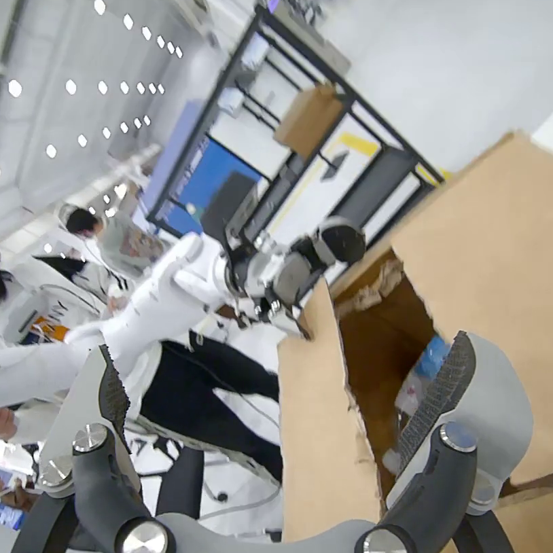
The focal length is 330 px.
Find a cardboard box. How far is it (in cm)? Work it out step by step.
Position in the image: (303, 129)
Opposite edges: (291, 148), (330, 86)
Span in the image = √((330 − 291)² + (148 − 86)²) = 73 px
Real span ≈ 23.3 cm
Depth = focal length × real span / span in the image = 330 × 23.3 / 73 = 105.3 cm
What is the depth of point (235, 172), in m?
0.324
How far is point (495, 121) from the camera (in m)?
1.311
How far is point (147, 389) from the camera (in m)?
0.954
